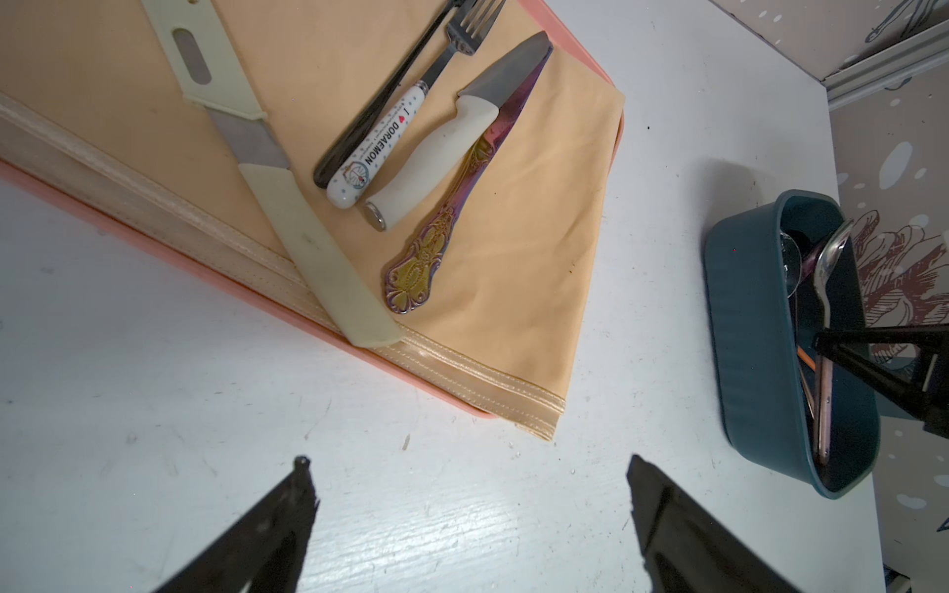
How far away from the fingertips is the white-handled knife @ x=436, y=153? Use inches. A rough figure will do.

6

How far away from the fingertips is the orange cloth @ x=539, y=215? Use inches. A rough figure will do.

7

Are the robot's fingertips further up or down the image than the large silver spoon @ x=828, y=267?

down

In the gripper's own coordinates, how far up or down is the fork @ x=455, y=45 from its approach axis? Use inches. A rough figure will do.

5 up

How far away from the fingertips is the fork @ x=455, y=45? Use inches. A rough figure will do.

9

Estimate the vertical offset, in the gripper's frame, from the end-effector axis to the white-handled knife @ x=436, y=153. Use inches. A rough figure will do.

3 up

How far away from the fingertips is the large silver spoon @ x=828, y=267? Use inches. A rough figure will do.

17

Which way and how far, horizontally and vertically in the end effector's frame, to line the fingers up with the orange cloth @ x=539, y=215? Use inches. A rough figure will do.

2 right, then 1 up

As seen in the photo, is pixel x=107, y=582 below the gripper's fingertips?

yes

